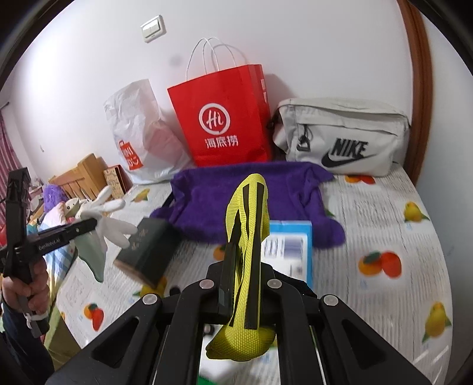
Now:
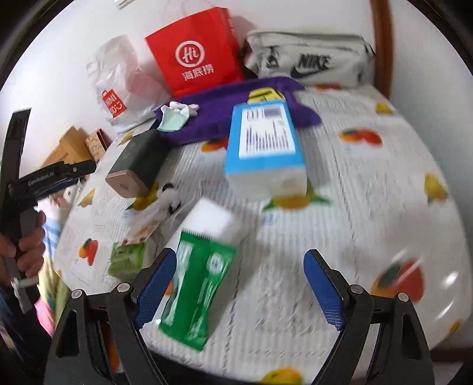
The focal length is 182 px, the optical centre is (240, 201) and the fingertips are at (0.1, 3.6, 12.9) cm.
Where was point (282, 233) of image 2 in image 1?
[273, 371]
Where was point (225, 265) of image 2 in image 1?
out of view
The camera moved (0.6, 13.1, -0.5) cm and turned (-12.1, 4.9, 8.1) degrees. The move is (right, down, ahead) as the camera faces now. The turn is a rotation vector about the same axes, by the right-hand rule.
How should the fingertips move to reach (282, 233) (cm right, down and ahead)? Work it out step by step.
Same point in image 1: (273, 371)
Lens distortion: too large to triangulate
Estimated depth ≈ 19.7 cm
Right of the camera = (x - centre x) × depth / focal length = (282 - 240) × 19.7 / 182 = 4.5 cm
Down from the camera = (y - centre y) × depth / focal length = (233 - 201) × 19.7 / 182 = 3.5 cm
From the fingertips = (right, down, depth) - fingertips = (4.5, 3.5, 19.7) - (0.1, 3.6, 12.9) = (4.4, -0.1, 6.8) cm
Between the fingers? no
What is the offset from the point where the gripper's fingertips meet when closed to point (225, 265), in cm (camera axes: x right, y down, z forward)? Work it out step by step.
Same point in image 1: out of view, so can't triangulate
Estimated depth ≈ 15.8 cm
Right of the camera ≈ -1.4 cm
Down from the camera ≈ 5.8 cm
From the fingertips = (right, down, depth) - fingertips = (-1.4, 5.8, 15.8) - (0.1, 3.6, 12.9) = (-1.5, 2.2, 2.9) cm
Between the fingers? no
